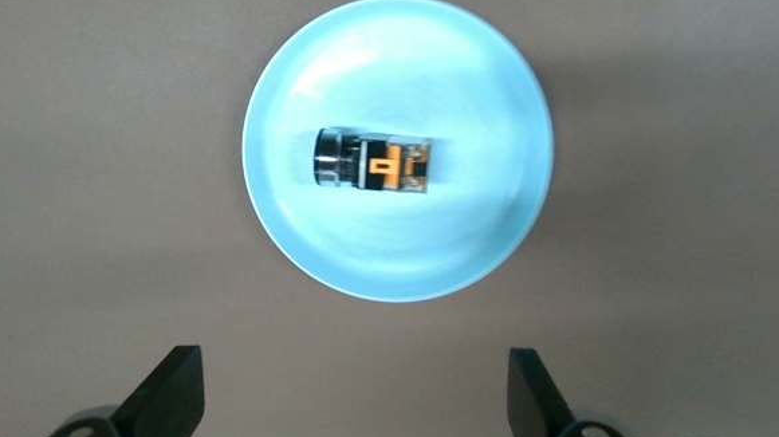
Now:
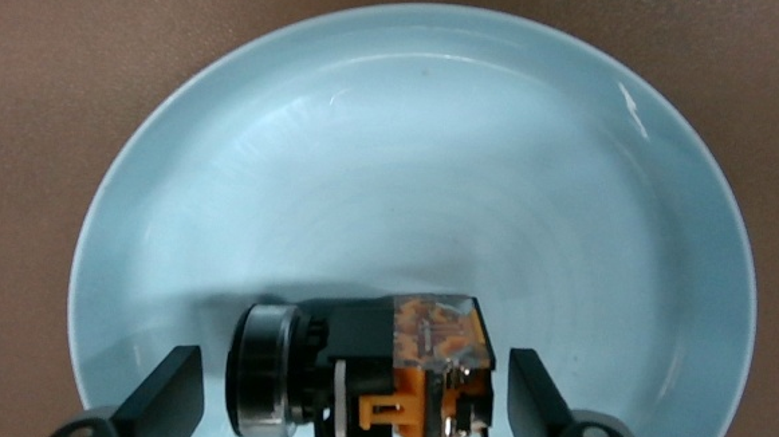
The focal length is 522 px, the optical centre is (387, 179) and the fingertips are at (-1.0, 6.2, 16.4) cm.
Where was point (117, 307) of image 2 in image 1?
[262, 133]
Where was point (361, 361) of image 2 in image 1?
[372, 142]
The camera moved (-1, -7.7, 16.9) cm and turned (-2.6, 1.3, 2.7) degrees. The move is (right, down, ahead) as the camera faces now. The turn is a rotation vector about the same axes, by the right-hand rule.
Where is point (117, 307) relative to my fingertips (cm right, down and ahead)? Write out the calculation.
Same point in image 1: (262, 133)
Lens distortion: small
With the camera's turn undone = (262, 133) rotated by (2.6, -1.3, -2.7) degrees = (246, 115)
Shift in y = 115 - 307 = -192 px
Pixels from centre = 115 - 179 = -64 px
Depth = (focal length · move down - pixels from centre · move ahead) / shift = (522 · (-7.7) - (-64) · 16.9) / (-192) = (-4019.4 - (-1081.6)) / (-192) = -2937.8 / (-192) = 15.3 cm
Right of the camera = (x - centre x) · depth / focal length = (117 - 387) · 15.3 / 522 = -7.9 cm
Down from the camera = (y - centre y) · depth / focal length = (307 - 179) · 15.3 / 522 = 3.8 cm
Offset = (right, down, depth) - fingertips = (-7.9, 3.8, 15.3) - (-1.0, 6.2, 16.4) = (-6.9, -2.4, -1.1) cm
Between the fingers? no
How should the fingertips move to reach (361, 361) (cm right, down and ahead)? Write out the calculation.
Same point in image 1: (372, 142)
Lens distortion: small
With the camera's turn undone = (372, 142) rotated by (2.6, -1.3, -2.7) degrees = (358, 119)
Shift in y = 119 - 361 = -242 px
Pixels from centre = 119 - 179 = -60 px
Depth = (focal length · move down - pixels from centre · move ahead) / shift = (522 · (-7.7) - (-60) · 16.9) / (-242) = (-4019.4 - (-1014)) / (-242) = -3005.4 / (-242) = 12.4 cm
Right of the camera = (x - centre x) · depth / focal length = (361 - 387) · 12.4 / 522 = -0.6 cm
Down from the camera = (y - centre y) · depth / focal length = (361 - 179) · 12.4 / 522 = 4.3 cm
Offset = (right, down, depth) - fingertips = (-0.6, 4.3, 12.4) - (-1.0, 6.2, 16.4) = (0.4, -1.9, -4.0) cm
Between the fingers? no
